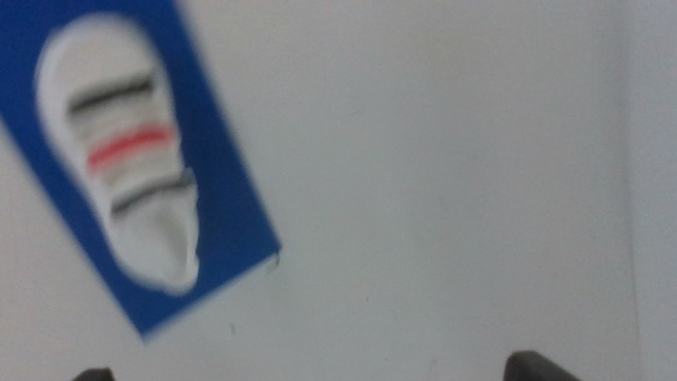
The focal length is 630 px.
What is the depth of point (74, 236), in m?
0.322
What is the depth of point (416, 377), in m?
0.525
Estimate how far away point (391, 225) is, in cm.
44.1
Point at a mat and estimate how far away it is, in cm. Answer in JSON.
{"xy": [219, 194], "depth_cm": 35.8}
